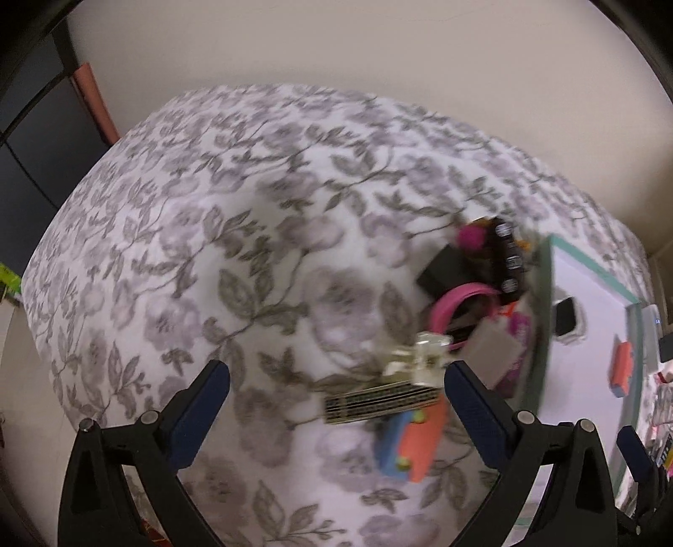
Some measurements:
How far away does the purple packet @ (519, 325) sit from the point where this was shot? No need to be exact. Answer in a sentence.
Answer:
The camera sees the purple packet @ (519, 325) at a depth of 194 mm.
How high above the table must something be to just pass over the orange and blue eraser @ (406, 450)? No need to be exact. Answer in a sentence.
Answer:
The top of the orange and blue eraser @ (406, 450) is 21 mm above the table.
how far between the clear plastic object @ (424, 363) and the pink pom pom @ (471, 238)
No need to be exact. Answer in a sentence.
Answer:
From the clear plastic object @ (424, 363) to the pink pom pom @ (471, 238) it is 127 mm.
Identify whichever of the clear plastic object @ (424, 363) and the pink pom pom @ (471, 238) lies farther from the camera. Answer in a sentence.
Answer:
Ranking the clear plastic object @ (424, 363) and the pink pom pom @ (471, 238) by depth, the farther comes out as the pink pom pom.
